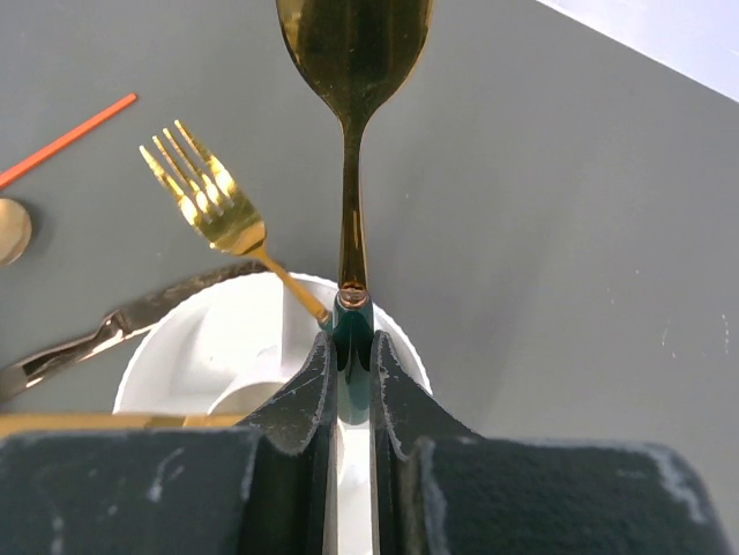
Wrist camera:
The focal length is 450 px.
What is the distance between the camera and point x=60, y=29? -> About 28.8 cm
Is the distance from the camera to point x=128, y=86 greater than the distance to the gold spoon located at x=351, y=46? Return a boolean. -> True
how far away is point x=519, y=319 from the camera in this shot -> About 31.9 cm
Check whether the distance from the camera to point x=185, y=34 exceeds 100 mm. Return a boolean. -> True
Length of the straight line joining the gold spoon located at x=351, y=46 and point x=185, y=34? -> About 24.6 cm
